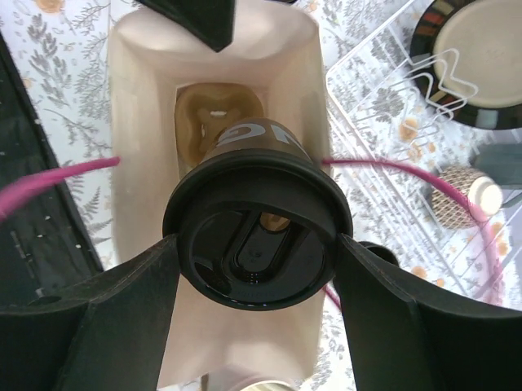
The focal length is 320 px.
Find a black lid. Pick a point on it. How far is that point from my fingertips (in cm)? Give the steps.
Where the fingertips would meet: at (258, 240), depth ≈ 14.9 cm
Black lid: at (247, 265), depth ≈ 14.8 cm
Ahead = object depth - fingertip depth = 14.8 - 14.9 = -0.1 cm
Right of the fingertips ≈ -0.5 cm
Down from the fingertips ≈ 1.1 cm
Straight-line distance = √(ahead² + right² + down²) = √((-0.1)² + (-0.5)² + 1.1²) = 1.2 cm
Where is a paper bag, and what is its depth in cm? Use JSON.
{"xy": [272, 57], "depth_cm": 20.0}
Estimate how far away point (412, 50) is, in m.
0.498
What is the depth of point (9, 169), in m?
0.383
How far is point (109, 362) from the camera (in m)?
0.077
